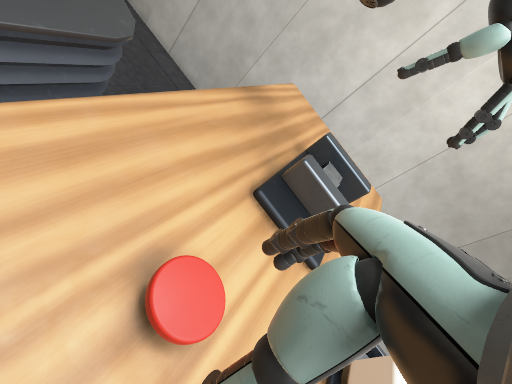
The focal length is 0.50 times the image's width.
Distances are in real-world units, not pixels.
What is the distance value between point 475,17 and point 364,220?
1.79 m

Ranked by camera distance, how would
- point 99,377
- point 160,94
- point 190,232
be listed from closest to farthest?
1. point 99,377
2. point 190,232
3. point 160,94

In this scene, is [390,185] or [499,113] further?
[390,185]

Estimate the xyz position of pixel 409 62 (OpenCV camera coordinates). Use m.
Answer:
(0.853, -0.719, 1.454)

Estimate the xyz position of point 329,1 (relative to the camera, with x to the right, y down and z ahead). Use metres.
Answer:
(0.426, -1.104, 1.517)

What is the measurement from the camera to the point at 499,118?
28.0cm

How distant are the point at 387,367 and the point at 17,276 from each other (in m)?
0.41

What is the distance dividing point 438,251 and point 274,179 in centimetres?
45.4

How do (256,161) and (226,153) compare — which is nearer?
(226,153)

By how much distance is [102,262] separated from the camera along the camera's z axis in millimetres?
260

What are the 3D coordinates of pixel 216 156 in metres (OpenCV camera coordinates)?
(-0.071, -0.063, 0.468)

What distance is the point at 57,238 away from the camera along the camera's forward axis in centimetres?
24.5

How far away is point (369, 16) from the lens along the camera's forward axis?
1.46 meters

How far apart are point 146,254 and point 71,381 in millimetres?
120

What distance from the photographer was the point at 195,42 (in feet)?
6.52

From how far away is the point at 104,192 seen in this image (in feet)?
0.98

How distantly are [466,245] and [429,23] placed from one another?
1.32 metres

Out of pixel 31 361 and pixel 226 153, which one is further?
pixel 226 153

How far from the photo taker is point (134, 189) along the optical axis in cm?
32.5

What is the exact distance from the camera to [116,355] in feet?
0.76

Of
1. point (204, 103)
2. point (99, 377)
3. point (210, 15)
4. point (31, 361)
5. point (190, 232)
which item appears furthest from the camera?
point (210, 15)

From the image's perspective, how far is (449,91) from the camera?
1.42m

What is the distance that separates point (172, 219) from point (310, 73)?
165.1 cm
